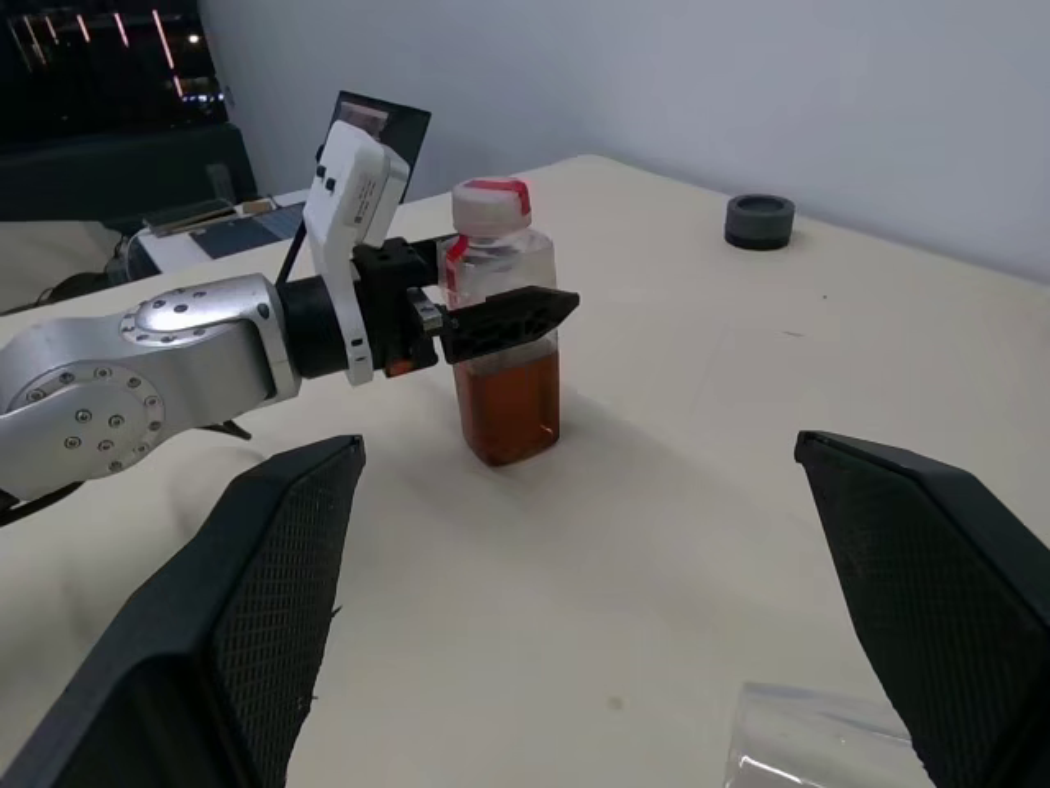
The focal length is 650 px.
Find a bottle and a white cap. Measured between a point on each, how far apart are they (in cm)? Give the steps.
Bottle: at (509, 389), depth ≈ 35.4 cm
White cap: at (489, 206), depth ≈ 30.2 cm
Difference across the image ≈ 8.6 cm
Depth difference = 35.4 − 30.2 = 5.2 cm
Total distance = √(difference across the image² + depth difference²) = √(8.6² + 5.2²) = 10.0 cm
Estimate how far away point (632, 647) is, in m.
0.28
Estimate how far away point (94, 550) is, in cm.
34.4
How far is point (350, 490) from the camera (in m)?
0.10
